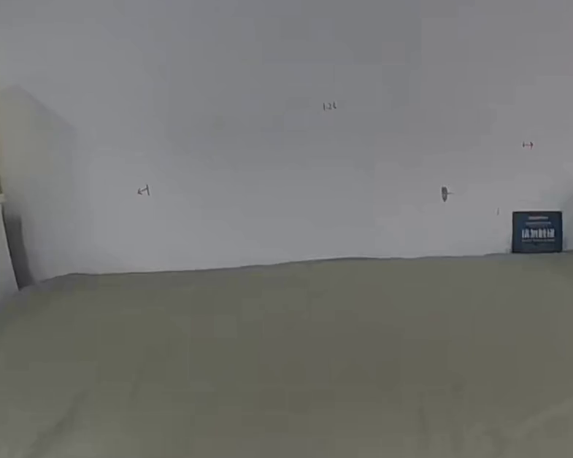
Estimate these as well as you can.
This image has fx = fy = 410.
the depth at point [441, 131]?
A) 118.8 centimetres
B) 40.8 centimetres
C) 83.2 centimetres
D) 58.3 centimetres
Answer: A)
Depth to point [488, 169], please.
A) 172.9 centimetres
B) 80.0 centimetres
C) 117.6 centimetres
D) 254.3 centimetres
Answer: C)
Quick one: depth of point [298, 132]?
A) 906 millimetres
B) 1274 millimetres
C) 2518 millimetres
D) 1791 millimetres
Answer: B)
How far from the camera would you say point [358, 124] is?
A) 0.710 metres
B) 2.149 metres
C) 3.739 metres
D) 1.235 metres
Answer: D)
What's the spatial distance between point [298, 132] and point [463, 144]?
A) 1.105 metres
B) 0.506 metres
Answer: B)
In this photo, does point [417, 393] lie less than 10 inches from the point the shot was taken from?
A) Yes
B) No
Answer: B)
